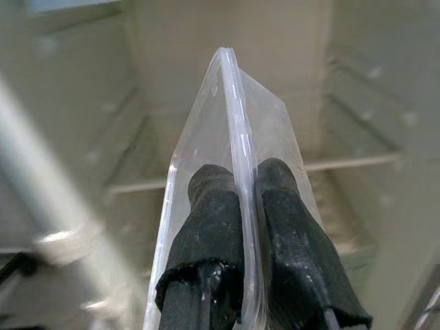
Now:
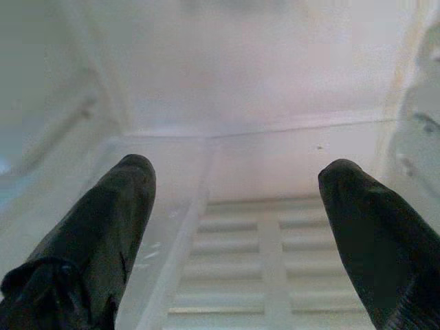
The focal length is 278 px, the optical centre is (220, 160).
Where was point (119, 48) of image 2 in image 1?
[157, 61]
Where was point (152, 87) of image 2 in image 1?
[173, 83]
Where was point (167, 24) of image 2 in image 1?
[183, 49]
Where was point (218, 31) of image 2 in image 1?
[210, 52]
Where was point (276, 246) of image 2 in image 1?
hidden
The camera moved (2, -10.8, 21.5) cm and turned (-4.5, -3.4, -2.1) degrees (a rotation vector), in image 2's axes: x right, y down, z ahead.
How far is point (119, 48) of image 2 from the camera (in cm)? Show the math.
In image 1: (157, 61)
Lens distortion: small
Corrected for the turn = (157, 61) rotated by (4.5, 3.4, 2.1) degrees = (177, 35)
Parallax in x = 177 − 119 = 58 px
Pixels from centre = 177 − 220 = -43 px
Depth = (focal length × move right − pixels from centre × move ahead) / parallax = (278 × 2 − (-43) × 21.5) / 58 = (556 − (-924.5)) / 58 = 1480.5 / 58 = 25.5 cm
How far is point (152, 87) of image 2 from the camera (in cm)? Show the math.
In image 1: (173, 83)
Lens distortion: small
Corrected for the turn = (173, 83) rotated by (4.5, 3.4, 2.1) degrees = (192, 58)
Parallax in x = 192 − 152 = 40 px
Pixels from centre = 192 − 220 = -28 px
Depth = (focal length × move right − pixels from centre × move ahead) / parallax = (278 × 2 − (-28) × 21.5) / 40 = (556 − (-602)) / 40 = 1158 / 40 = 28.9 cm
